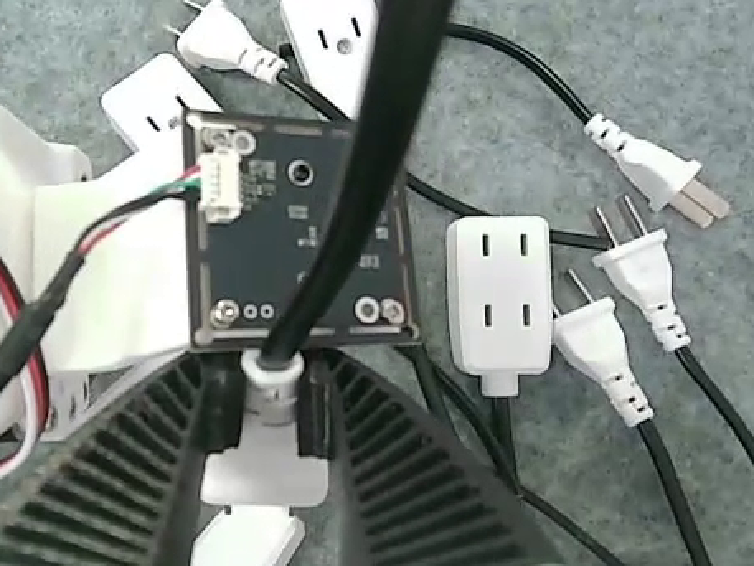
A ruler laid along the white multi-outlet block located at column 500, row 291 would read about 5.7 centimetres.
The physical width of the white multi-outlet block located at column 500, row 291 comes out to 3.1 centimetres.
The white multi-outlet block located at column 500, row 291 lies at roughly 23.2 centimetres from the camera.
